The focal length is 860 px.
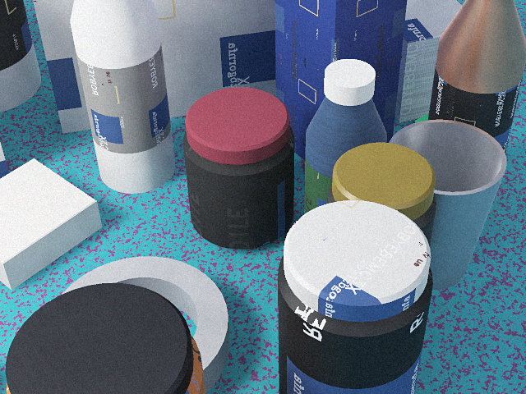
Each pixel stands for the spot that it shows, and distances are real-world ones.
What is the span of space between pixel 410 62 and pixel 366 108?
18.5 cm

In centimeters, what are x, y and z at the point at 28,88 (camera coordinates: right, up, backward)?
(-20.6, 9.5, -75.2)

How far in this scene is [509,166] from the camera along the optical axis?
0.678m

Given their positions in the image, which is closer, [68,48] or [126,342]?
[126,342]

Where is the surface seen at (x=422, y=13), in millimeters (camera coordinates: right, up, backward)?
(130, 149, -698)

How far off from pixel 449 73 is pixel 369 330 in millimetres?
237

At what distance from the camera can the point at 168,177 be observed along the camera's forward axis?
2.207 ft

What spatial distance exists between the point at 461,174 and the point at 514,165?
11.9cm

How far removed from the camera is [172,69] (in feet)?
2.297

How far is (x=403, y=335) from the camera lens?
0.401m

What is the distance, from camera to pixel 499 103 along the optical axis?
57.0 cm

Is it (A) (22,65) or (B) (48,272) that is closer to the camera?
(B) (48,272)

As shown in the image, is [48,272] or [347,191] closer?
[347,191]

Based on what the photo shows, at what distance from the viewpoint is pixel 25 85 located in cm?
74.7

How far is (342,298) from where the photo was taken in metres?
0.384

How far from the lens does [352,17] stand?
584mm

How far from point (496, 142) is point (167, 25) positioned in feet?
0.903
